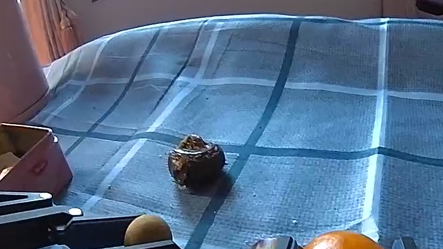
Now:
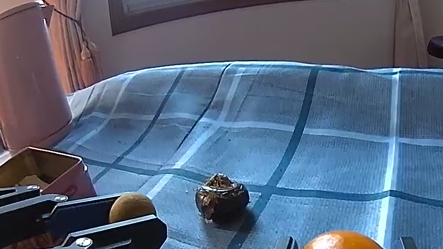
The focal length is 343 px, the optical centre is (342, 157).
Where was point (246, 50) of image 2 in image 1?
[230, 8]
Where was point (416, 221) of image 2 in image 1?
[407, 181]
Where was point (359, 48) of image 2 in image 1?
[347, 4]
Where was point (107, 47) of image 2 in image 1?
[87, 14]
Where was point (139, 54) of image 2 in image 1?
[120, 18]
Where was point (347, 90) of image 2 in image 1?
[331, 41]
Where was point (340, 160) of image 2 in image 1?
[324, 115]
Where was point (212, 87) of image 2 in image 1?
[189, 44]
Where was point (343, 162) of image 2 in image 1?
[327, 117]
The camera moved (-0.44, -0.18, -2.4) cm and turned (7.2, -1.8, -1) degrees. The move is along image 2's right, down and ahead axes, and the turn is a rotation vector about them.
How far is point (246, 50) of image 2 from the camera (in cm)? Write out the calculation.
Match in image 1: (230, 8)
Lens distortion: too large to triangulate
Depth by eye: about 148.0 cm
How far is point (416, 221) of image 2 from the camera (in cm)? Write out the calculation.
Match in image 1: (407, 181)
Lens distortion: small
With the camera's turn undone = (407, 181) rotated by (-7.2, 1.8, 1) degrees = (419, 227)
Shift in y = 227 - 221 = 6 px, too small to triangulate
Depth by eye: about 24.8 cm
